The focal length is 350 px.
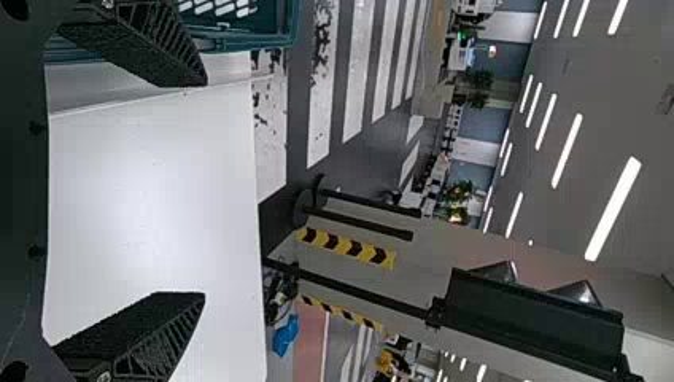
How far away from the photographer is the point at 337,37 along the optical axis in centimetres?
262.8

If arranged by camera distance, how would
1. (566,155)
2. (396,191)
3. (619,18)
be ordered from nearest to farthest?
1. (619,18)
2. (566,155)
3. (396,191)

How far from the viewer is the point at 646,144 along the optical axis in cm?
327.6

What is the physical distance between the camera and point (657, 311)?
219.1cm

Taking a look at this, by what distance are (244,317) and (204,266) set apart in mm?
211

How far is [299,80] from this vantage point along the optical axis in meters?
2.24

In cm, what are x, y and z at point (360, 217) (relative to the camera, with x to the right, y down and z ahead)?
(20.9, 25.6, 316.8)

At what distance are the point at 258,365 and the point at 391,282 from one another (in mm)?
1894

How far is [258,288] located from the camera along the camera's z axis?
72.3cm

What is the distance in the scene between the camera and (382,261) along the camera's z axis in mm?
2541

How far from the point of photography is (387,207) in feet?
9.30

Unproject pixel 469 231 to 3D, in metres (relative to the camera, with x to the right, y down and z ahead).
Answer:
(1.138, 0.363, 2.957)

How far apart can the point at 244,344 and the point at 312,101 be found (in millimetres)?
2011

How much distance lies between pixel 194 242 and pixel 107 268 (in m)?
0.13

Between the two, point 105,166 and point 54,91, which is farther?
point 105,166

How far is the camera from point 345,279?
274.4cm

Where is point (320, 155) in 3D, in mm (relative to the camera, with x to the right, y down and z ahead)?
(-140, -284, 2868)

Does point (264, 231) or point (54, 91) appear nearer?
point (54, 91)

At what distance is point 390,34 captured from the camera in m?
3.91

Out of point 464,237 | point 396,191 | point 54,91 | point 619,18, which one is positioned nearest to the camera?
point 54,91

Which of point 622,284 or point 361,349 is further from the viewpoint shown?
point 361,349

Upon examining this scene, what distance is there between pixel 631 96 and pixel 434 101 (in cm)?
304.5

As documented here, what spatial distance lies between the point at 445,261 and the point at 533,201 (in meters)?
5.58
